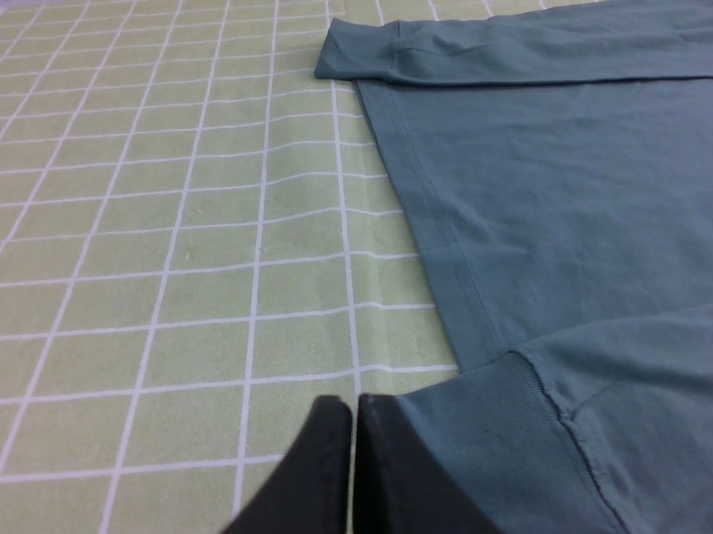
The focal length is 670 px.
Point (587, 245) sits 0.348 m from the camera.
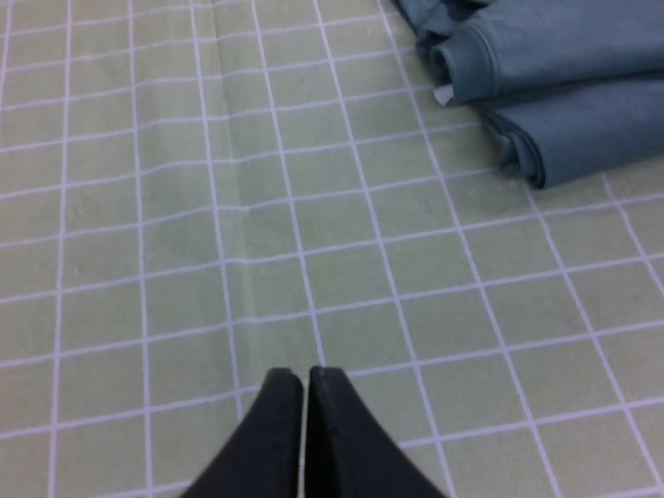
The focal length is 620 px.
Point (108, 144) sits 0.415 m from the camera.
